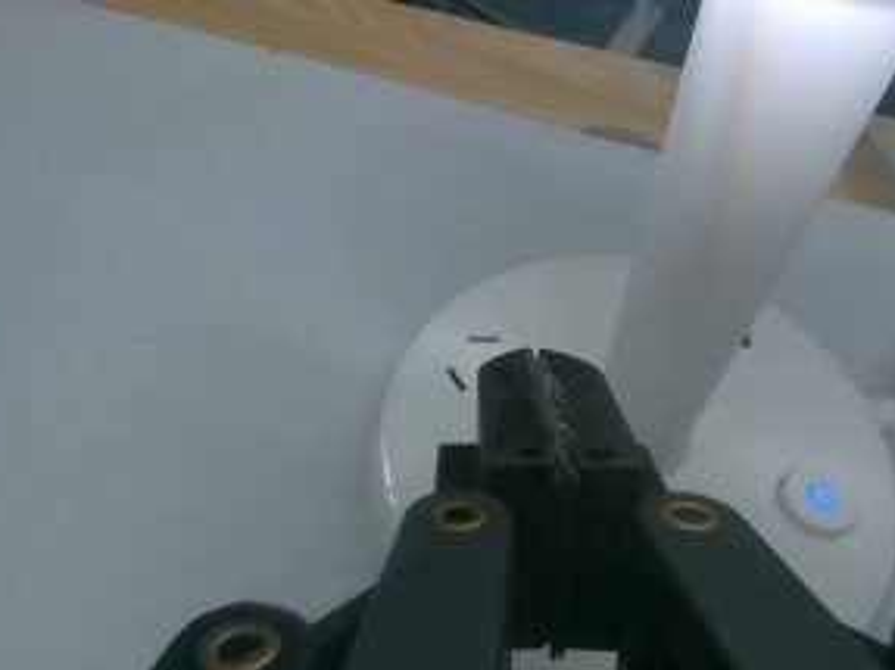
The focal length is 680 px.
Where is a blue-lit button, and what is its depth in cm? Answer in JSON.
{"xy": [818, 500], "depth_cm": 14.5}
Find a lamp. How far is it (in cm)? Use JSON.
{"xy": [756, 422], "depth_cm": 15.6}
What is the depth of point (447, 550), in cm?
6.6
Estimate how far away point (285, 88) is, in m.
0.279
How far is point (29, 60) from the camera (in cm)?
28.5
